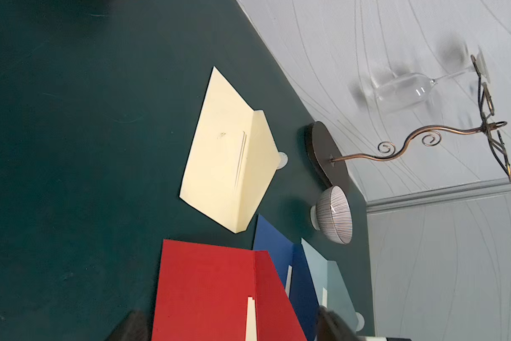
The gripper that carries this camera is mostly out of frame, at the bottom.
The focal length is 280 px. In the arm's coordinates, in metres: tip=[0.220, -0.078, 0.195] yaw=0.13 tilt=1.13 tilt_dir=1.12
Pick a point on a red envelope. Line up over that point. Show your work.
Red envelope: at (211, 278)
Spot straight below the gripper: (37, 308)
Error right in the picture: about 0.168 m
Error up in the picture: about 0.023 m
Picture right, in the arm's axes = (cos(yaw), sin(yaw)) = (cos(0.13), sin(0.13)) = (0.992, 0.130)
Picture up, in the arm's axes = (-sin(yaw), cos(yaw)) = (-0.130, 0.992)
Move = error right * picture right + error up * picture up = 0.168 * (0.992, 0.130) + 0.023 * (-0.130, 0.992) = (0.164, 0.045) m
New position = tip + move = (0.220, -0.078) + (0.164, 0.045) = (0.384, -0.033) m
Length of the move = sqrt(0.164^2 + 0.045^2) = 0.170 m
Lined up already (within 0.02 m)? 0.170 >= 0.02, so no
